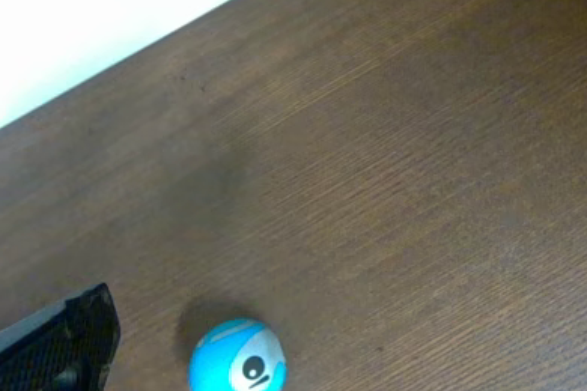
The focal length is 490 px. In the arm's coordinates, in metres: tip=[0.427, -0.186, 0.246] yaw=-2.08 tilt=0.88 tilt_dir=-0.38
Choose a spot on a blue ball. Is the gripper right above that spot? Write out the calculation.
Blue ball: at (240, 369)
Going straight down, the gripper lands at: (413, 345)
Gap right in the picture ≈ -0.097 m
Gap up in the picture ≈ -0.014 m
Picture right, in the arm's axes = (cos(yaw), sin(yaw)) = (cos(-2.08), sin(-2.08)) = (-0.487, -0.873)
Picture up, in the arm's axes = (-sin(yaw), cos(yaw)) = (0.873, -0.487)
Move = gap right × picture right + gap up × picture up = -0.097 × (-0.487, -0.873) + (-0.014) × (0.873, -0.487) = (0.035, 0.091) m
Target = tip + move = (0.427, -0.186) + (0.035, 0.091) = (0.462, -0.095) m
Length of the move = √(0.035² + 0.091²) = 0.097 m
Lined up (within 0.02 m)? 0.097 ≥ 0.02, so no
